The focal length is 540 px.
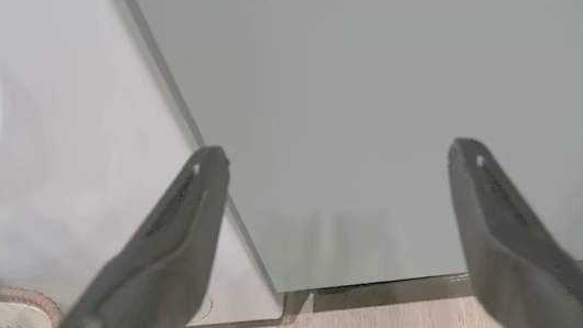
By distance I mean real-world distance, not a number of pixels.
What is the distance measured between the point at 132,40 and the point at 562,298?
0.906 feet

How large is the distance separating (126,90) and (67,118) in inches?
1.85

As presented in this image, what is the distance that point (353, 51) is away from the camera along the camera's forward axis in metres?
0.299

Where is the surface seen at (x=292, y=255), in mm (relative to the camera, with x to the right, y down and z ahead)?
(2, 75, 458)

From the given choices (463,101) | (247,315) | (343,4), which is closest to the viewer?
(343,4)

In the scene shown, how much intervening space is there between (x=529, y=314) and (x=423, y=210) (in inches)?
13.64

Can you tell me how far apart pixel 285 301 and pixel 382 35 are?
13.36 inches

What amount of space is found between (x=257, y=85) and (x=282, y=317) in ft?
1.012

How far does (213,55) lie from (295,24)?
0.170 feet

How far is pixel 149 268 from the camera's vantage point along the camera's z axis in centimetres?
7.8

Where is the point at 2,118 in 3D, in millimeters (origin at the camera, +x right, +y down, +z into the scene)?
(-180, -29, 349)

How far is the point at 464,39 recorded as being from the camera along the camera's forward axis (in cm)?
29.0

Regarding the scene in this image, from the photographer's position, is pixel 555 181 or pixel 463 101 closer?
pixel 463 101

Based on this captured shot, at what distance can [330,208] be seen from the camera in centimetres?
40.9

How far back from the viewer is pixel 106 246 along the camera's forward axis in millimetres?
453

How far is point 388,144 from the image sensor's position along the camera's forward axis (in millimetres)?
357

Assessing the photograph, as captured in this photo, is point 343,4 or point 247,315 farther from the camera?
point 247,315

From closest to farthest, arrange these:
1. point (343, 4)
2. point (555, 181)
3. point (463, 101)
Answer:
point (343, 4)
point (463, 101)
point (555, 181)

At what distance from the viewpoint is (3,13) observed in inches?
11.40

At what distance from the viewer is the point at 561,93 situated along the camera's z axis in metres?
0.318

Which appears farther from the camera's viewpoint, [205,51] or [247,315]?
[247,315]

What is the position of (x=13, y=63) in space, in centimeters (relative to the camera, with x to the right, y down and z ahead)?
(-15.8, -5.8, 31.5)

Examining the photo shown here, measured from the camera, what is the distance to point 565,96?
1.049 feet
